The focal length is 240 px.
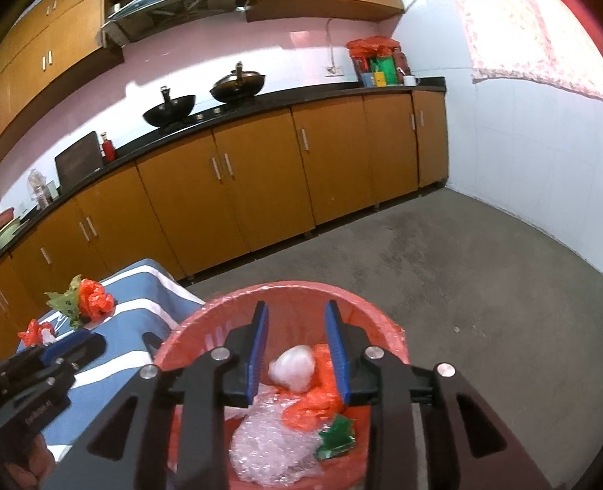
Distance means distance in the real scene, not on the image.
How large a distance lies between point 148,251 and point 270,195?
2.211 feet

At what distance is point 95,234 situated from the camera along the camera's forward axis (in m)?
0.86

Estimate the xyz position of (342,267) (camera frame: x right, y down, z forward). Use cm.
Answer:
(18.7, 10.4, 109.1)

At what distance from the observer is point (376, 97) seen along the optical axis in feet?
3.59

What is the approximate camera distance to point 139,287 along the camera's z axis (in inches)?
14.91

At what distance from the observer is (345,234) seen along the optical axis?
131.5 centimetres

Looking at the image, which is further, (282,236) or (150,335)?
(282,236)

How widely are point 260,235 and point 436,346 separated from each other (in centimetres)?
94.8

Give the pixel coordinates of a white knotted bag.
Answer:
[294, 366]

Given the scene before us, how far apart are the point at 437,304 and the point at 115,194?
1434 millimetres

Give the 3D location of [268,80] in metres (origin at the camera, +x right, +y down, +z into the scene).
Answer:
(-0.219, -1.112, 1.344)

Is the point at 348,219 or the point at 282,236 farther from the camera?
the point at 348,219

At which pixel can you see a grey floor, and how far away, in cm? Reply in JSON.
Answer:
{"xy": [475, 288], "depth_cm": 78.2}

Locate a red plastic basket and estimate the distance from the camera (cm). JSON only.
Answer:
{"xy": [298, 296], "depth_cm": 31.4}

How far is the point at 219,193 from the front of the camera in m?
1.05

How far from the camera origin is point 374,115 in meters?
1.14

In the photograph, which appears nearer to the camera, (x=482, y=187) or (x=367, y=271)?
(x=367, y=271)

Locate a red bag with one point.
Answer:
(318, 405)

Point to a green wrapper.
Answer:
[336, 437]

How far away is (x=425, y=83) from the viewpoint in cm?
127.7

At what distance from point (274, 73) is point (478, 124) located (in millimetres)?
1391

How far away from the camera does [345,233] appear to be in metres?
1.32
